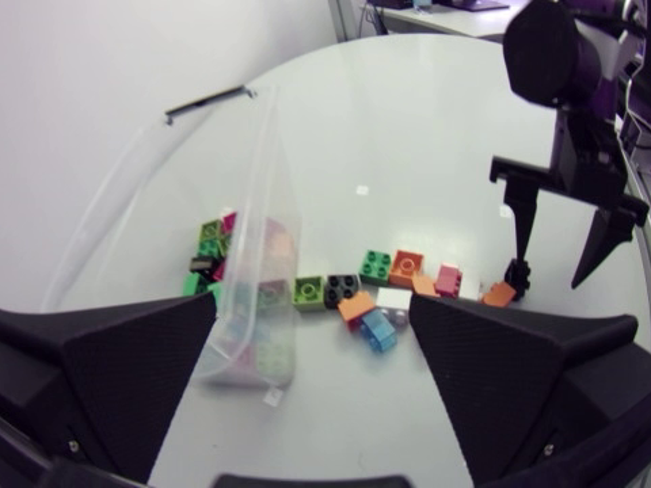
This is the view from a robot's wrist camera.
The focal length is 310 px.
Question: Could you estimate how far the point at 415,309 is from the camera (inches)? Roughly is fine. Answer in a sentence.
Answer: In this image, the depth of the point at 415,309 is roughly 4 inches.

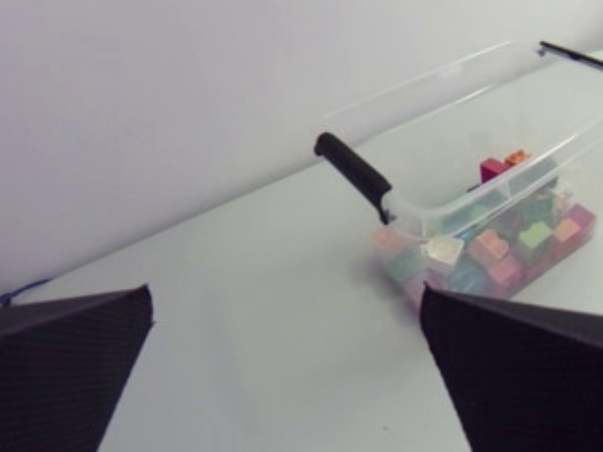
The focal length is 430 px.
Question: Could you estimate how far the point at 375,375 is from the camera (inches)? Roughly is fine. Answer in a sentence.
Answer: In this image, the depth of the point at 375,375 is roughly 15 inches.

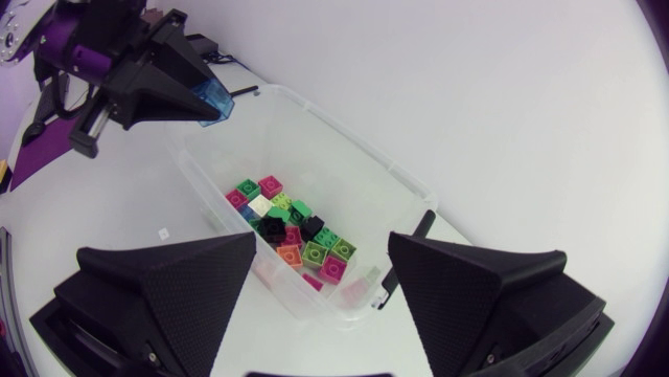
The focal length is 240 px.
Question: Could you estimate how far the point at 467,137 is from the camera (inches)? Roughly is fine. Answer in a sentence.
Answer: In this image, the depth of the point at 467,137 is roughly 16 inches.

